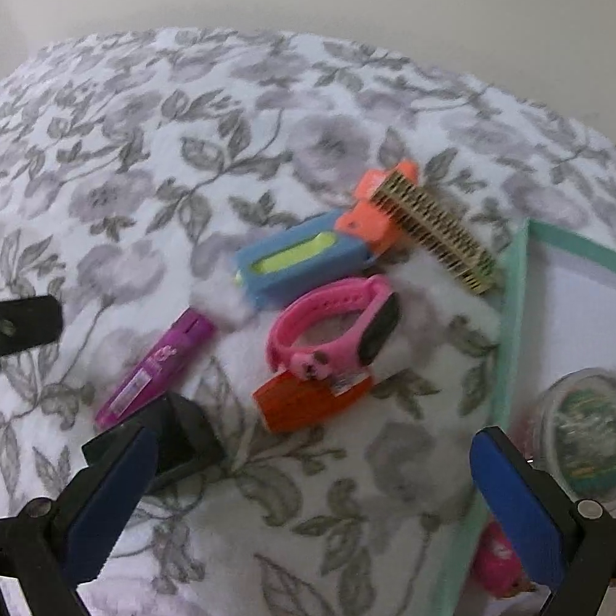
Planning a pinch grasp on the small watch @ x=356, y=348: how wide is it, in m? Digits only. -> 0.063
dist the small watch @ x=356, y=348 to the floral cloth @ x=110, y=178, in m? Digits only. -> 0.236
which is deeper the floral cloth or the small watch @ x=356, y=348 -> floral cloth
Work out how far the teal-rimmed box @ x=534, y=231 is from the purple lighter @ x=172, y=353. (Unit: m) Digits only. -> 0.208
